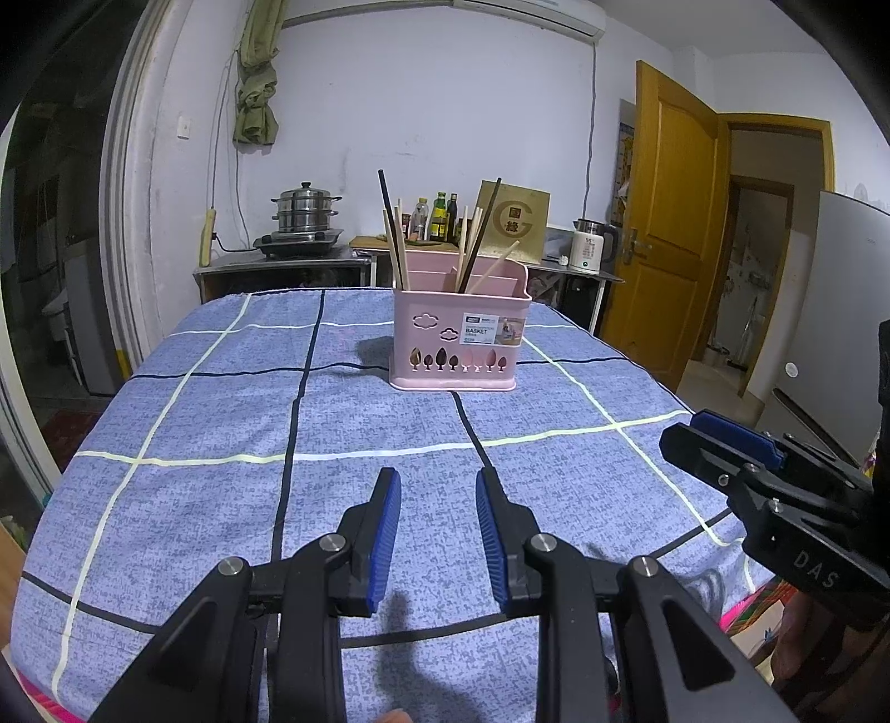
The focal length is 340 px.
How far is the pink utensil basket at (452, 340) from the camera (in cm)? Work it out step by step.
Real span ≈ 13.7 cm
Edges: (394, 319), (523, 326)
Apparent span = √((523 - 394)² + (326 - 319)²) = 129 px
Depth = focal length · real span / apparent span = 340 · 13.7 / 129 = 36.1 cm
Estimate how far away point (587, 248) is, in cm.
128.3
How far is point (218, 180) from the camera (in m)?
1.03
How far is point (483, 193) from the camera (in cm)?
116.1
